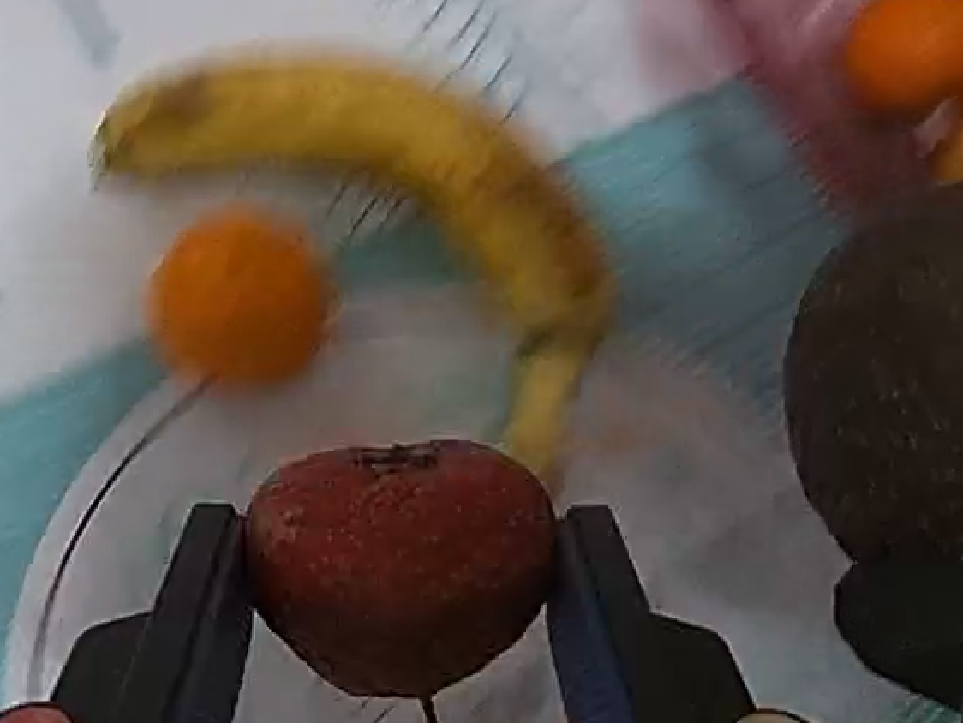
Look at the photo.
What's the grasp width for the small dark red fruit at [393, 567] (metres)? About 0.032 m
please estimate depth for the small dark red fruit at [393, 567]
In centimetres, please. About 10.5 cm
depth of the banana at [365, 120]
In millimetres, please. About 258 mm
